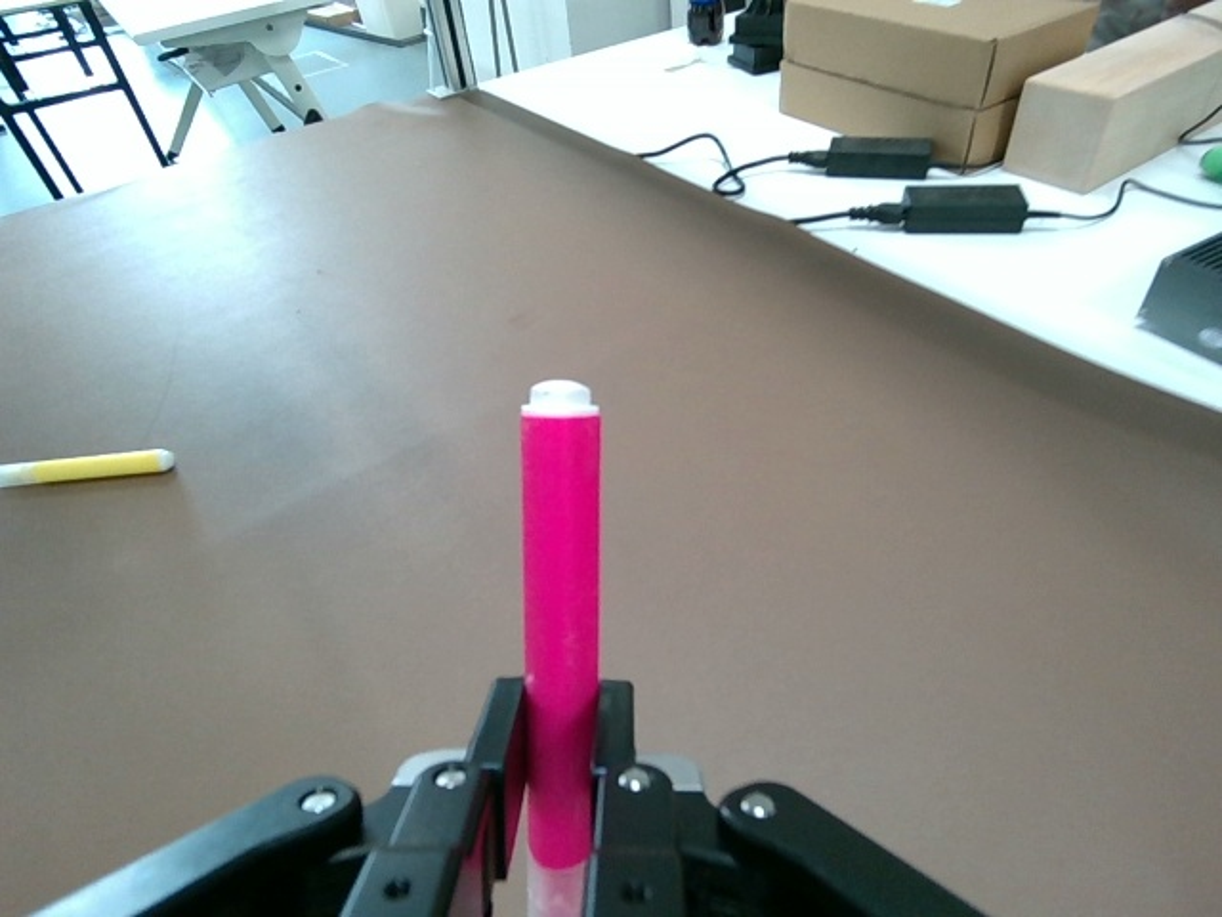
The width across the magenta-pink pen works out to 1.4cm.
The physical length of the magenta-pink pen comes to roughly 9.8cm.
